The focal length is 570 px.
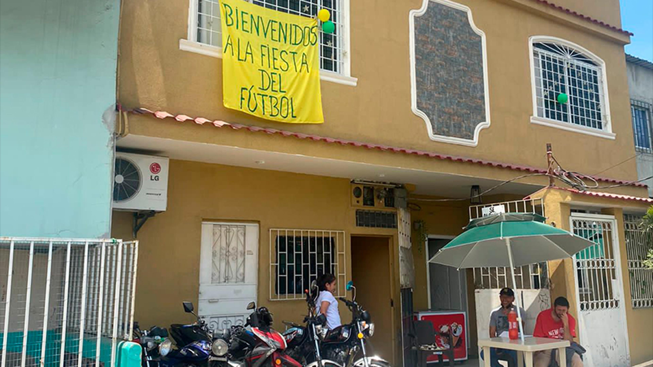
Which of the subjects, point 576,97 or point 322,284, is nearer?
point 322,284

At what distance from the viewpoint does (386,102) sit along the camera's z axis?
921 cm

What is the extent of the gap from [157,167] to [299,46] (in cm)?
268

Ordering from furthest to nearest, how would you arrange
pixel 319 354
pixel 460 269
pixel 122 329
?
pixel 460 269
pixel 319 354
pixel 122 329

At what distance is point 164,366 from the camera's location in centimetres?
661

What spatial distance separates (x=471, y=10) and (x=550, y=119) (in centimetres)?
280

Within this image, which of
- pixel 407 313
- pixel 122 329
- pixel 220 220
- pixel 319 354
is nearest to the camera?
pixel 122 329

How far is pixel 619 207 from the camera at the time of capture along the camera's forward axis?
9.81 metres

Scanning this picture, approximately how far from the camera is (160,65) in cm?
716

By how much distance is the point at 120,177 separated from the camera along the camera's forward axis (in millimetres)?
7293

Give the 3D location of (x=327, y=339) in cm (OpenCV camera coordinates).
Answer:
(1, 200, 729)

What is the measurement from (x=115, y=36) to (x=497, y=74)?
7.08 metres

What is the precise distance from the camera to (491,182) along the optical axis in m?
10.4

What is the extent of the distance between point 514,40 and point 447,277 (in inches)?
209

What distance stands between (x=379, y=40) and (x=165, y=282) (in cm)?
506

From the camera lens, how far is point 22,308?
6.02 m

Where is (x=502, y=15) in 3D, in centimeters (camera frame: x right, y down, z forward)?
(343, -329, 1109)

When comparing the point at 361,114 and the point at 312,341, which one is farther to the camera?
the point at 361,114

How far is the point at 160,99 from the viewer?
7102 millimetres

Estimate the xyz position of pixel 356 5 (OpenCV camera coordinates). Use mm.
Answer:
(480, -2868, 9117)

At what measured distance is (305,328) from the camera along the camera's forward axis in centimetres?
753

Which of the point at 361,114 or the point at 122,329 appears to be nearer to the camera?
the point at 122,329

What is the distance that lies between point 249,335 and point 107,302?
1920mm
